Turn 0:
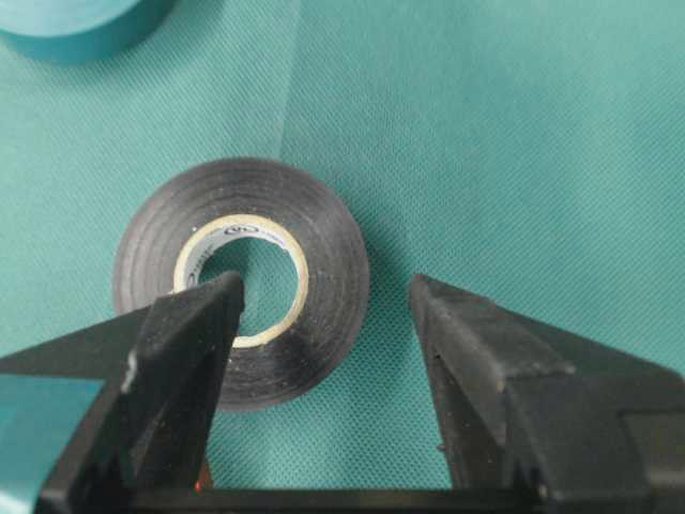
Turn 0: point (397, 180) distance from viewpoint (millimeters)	215
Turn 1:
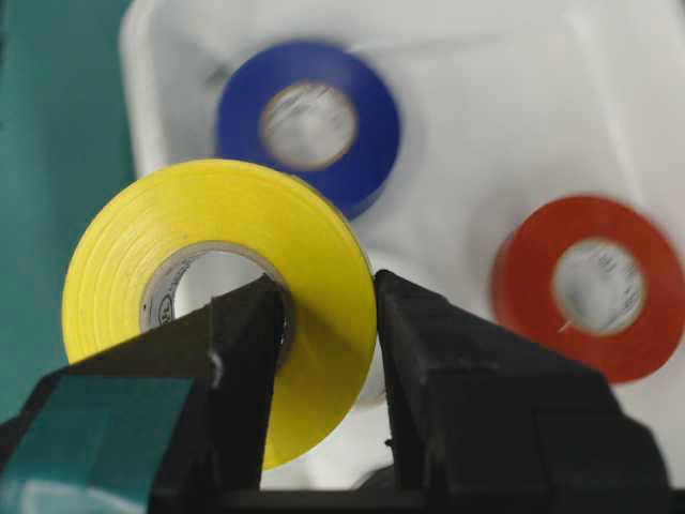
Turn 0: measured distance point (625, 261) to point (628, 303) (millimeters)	13
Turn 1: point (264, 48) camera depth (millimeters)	300
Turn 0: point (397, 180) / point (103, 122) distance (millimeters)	94
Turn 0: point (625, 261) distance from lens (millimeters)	210
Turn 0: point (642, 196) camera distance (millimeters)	213
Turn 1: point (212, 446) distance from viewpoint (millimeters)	89
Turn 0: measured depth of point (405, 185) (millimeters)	215
